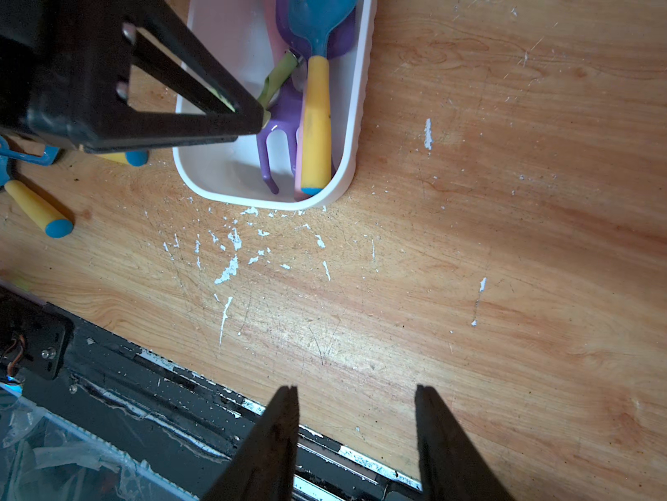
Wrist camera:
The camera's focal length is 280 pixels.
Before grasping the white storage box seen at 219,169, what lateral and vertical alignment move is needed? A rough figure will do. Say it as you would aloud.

fifteen centimetres left, then two centimetres up

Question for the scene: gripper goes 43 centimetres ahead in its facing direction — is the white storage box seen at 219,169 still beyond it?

no

